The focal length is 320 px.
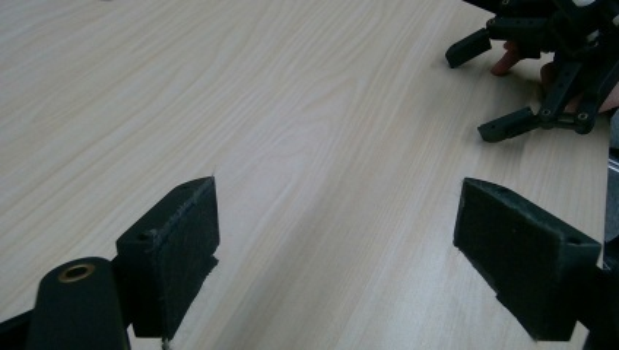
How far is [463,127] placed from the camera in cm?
28.7

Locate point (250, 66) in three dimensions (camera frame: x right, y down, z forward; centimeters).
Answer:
(-5.5, -10.2, 29.6)

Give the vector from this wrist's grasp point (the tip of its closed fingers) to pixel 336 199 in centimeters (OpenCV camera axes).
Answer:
(1.0, 1.0, 12.1)

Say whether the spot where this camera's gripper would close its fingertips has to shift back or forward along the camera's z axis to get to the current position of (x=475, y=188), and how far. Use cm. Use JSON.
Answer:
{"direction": "back", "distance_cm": 2.8}

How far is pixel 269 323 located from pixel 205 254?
12.3 cm

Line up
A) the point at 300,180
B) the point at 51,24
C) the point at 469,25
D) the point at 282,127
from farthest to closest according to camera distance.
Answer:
the point at 469,25
the point at 51,24
the point at 282,127
the point at 300,180

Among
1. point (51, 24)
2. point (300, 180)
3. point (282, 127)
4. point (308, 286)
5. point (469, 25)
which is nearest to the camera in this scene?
point (308, 286)

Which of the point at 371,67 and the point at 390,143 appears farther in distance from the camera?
the point at 371,67

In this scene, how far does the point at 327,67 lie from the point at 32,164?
9.79 inches

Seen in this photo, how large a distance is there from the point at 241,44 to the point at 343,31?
11.1 cm

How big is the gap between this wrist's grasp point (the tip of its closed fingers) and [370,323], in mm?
119

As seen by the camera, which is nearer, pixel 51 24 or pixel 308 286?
pixel 308 286

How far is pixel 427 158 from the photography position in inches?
10.39

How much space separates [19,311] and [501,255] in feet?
0.78

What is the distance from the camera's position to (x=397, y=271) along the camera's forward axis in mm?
212

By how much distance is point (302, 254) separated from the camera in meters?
0.21

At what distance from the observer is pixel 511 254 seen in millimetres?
74

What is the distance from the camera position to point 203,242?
8.4 cm

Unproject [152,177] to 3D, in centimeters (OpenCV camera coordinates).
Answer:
(-11.3, 0.1, 22.7)

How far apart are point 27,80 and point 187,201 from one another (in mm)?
283

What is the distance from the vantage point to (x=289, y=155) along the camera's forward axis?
24.9 centimetres

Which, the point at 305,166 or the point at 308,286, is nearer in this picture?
the point at 308,286

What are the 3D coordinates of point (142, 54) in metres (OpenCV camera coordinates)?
(-0.153, -0.111, 0.288)

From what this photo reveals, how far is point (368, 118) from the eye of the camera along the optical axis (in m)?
0.28

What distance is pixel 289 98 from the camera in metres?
0.28

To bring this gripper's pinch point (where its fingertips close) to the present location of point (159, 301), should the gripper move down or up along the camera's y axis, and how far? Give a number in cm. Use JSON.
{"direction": "down", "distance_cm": 1.9}

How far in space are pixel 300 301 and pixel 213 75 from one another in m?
0.21
